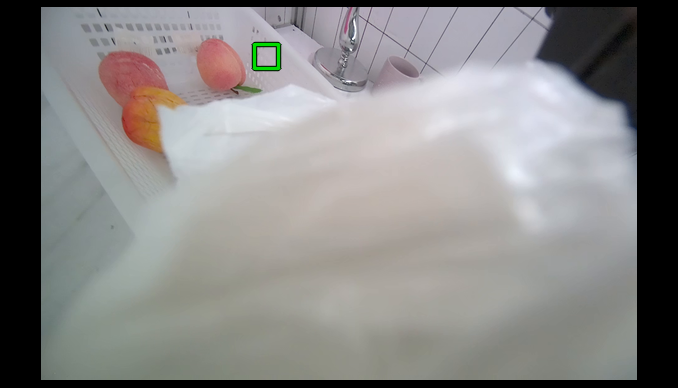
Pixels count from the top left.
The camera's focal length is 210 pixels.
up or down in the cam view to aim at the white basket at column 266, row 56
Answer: Up
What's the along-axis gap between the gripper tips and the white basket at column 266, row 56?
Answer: 36.6 cm
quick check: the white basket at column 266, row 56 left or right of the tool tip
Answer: Left
